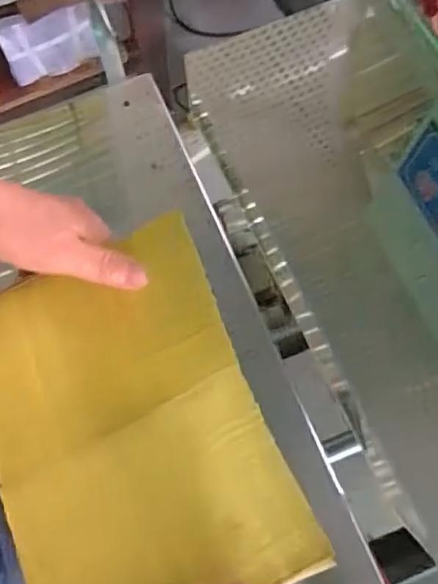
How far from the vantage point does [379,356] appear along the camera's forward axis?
2.750ft

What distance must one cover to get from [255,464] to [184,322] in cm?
9.3

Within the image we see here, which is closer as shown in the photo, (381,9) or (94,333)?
(94,333)

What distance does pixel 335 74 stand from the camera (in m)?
1.029

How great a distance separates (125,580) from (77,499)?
1.98 inches

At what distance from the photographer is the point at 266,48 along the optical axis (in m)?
0.945

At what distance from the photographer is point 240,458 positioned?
13.93 inches

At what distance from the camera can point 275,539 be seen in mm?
342

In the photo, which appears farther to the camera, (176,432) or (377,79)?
(377,79)

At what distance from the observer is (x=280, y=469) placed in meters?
0.354

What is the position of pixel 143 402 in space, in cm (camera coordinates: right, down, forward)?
(-4.7, 6.6, 35.7)

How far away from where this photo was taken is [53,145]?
76.0cm

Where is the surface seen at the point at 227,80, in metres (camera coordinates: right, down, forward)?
(0.013, -0.368, 0.973)

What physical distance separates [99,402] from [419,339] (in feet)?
1.812

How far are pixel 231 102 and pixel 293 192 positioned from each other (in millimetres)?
225

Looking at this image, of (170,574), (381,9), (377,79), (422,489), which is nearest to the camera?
(170,574)

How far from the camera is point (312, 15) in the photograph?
0.918 metres

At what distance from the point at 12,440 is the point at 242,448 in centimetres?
13.8

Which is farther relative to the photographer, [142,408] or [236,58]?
[236,58]

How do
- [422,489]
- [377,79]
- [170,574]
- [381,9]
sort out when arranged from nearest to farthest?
[170,574], [422,489], [381,9], [377,79]

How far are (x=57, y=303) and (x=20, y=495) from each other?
0.378 ft

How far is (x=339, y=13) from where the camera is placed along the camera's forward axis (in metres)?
0.927

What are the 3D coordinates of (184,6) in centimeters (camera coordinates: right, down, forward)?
(-10.3, -86.0, 165.9)
